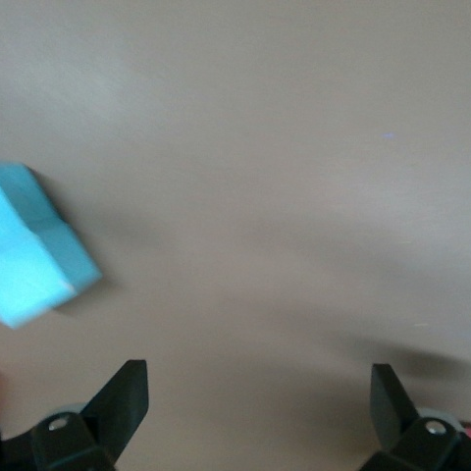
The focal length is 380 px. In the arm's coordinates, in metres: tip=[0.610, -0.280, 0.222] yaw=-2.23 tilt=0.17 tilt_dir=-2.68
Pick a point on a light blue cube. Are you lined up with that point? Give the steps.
Light blue cube: pixel (28, 264)
Going straight down, the gripper lands at: (239, 266)
Offset right in the image ≈ -0.170 m
Offset up in the image ≈ 0.023 m
Image right, in the arm's axes = (cos(yaw), sin(yaw)) = (cos(-2.23), sin(-2.23)) = (-0.612, -0.790)
Image up, in the arm's axes = (-sin(yaw), cos(yaw)) = (0.790, -0.612)
Move = offset right × image right + offset up × image up = -0.170 × (-0.612, -0.790) + 0.023 × (0.790, -0.612) = (0.122, 0.120) m
Target = tip + move = (0.610, -0.280) + (0.122, 0.120) = (0.732, -0.160) m
Length of the move = √(0.122² + 0.120²) = 0.171 m
Lined up (within 0.02 m)? 0.171 ≥ 0.02, so no
